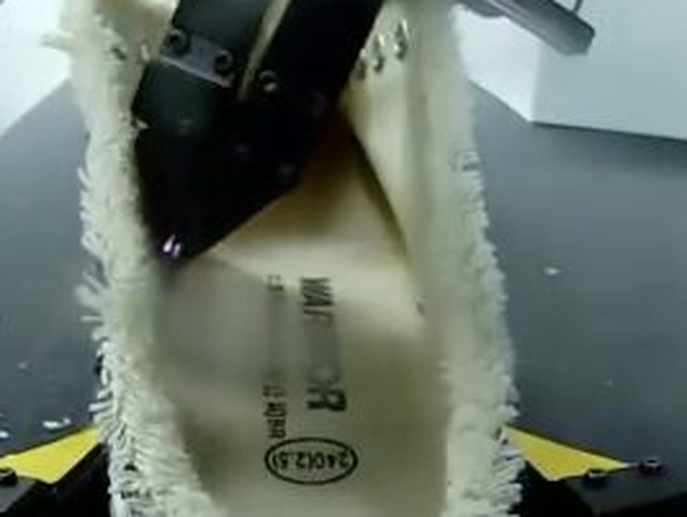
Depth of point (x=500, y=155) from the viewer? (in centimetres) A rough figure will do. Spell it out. Thirty-two centimetres
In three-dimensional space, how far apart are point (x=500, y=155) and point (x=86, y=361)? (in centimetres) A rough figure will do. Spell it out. Twenty-six centimetres
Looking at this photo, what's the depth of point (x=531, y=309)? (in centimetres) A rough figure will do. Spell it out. Eighteen centimetres
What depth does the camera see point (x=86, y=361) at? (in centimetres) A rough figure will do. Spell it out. Fourteen centimetres
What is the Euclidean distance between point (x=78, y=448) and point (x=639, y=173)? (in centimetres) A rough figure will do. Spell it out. Thirty-four centimetres
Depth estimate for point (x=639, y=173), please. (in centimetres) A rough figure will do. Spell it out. Thirty-two centimetres
